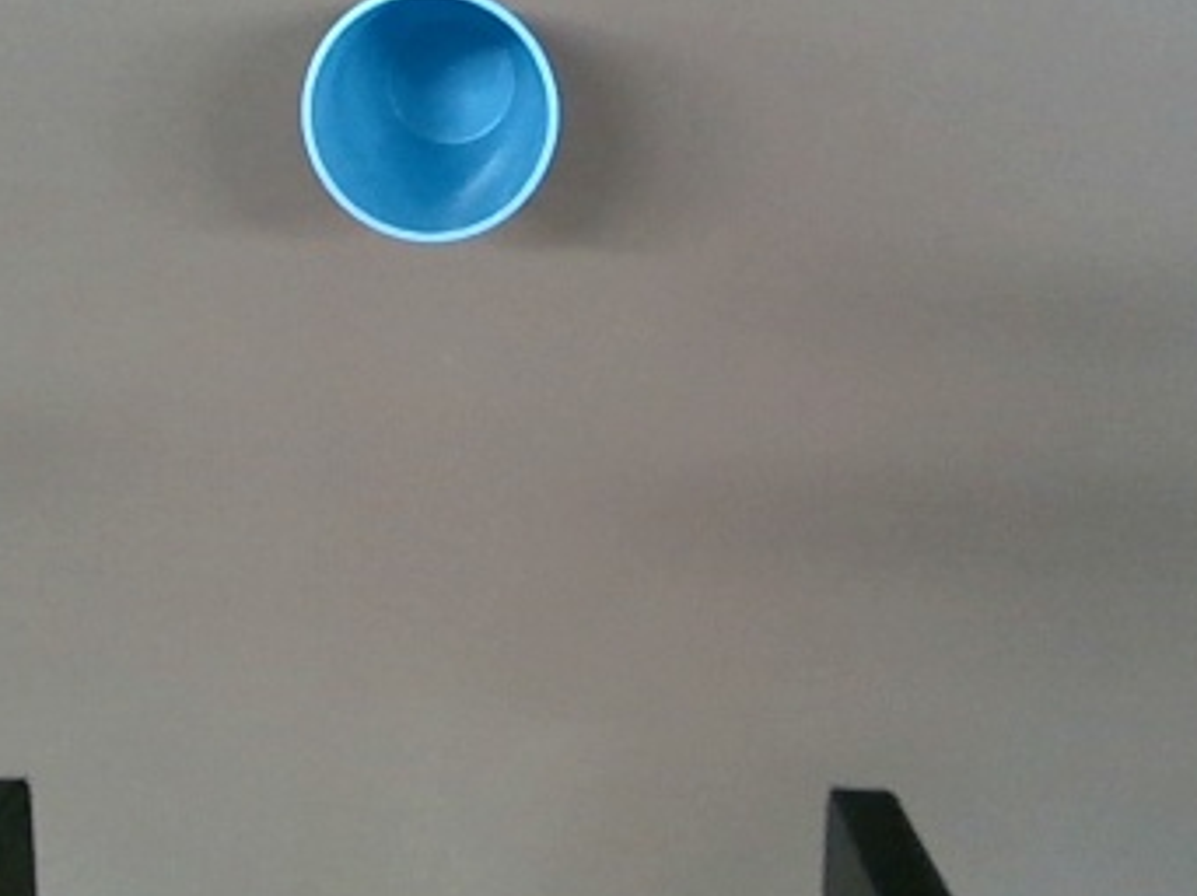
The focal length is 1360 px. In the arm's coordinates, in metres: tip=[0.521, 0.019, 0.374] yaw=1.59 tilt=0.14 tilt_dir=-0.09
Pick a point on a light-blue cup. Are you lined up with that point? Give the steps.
Light-blue cup: pixel (432, 92)
Where the gripper would land: (507, 235)
Error right in the picture ≈ -0.027 m
Error up in the picture ≈ 0.056 m
Picture right, in the arm's axes = (cos(yaw), sin(yaw)) = (cos(1.59), sin(1.59)) = (-0.019, 1.000)
Picture up, in the arm's axes = (-sin(yaw), cos(yaw)) = (-1.000, -0.019)
Move = error right × picture right + error up × picture up = -0.027 × (-0.019, 1.000) + 0.056 × (-1.000, -0.019) = (-0.055, -0.028) m
Target = tip + move = (0.521, 0.019) + (-0.055, -0.028) = (0.466, -0.009) m
Distance to move = √((-0.055)² + (-0.028)²) = 0.062 m
Lined up (within 0.02 m)? 0.062 ≥ 0.02, so no
